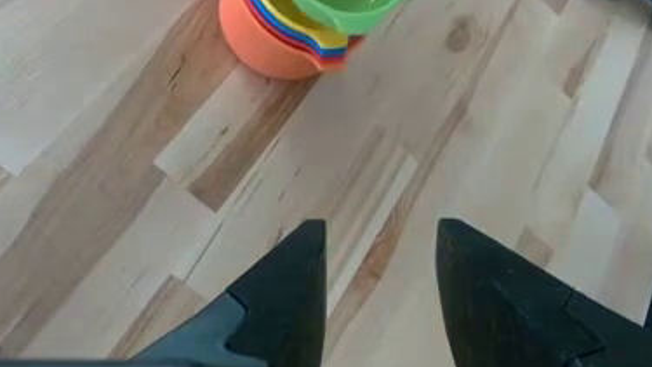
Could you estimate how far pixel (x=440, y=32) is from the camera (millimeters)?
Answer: Pixel (x=440, y=32) sits about 413 mm away.
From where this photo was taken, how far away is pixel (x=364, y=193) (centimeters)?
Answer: Somewhere near 35.7 cm.
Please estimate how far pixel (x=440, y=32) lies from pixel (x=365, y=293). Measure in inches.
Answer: 7.9 in or so.
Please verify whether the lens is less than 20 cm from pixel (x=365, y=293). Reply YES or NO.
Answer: NO
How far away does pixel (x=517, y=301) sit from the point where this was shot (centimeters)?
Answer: Looks like 7.2 cm.
